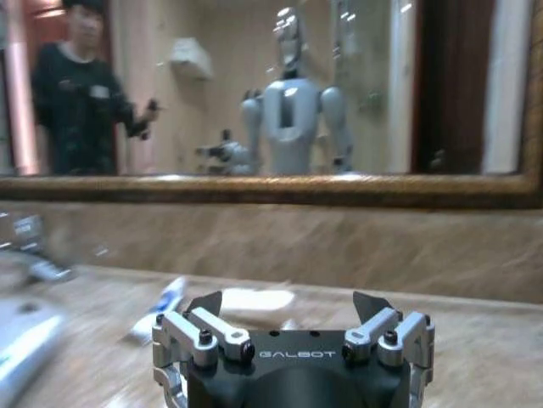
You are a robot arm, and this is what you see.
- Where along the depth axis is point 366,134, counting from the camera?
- About 2.24 m.
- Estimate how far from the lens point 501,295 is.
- About 0.48 m.
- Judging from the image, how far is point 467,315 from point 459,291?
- About 0.05 m.
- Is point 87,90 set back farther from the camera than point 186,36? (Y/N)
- N.
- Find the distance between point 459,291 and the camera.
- About 0.50 m.
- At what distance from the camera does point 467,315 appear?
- About 0.46 m.
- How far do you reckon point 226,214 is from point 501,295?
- About 0.53 m.
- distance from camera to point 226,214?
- About 0.61 m.
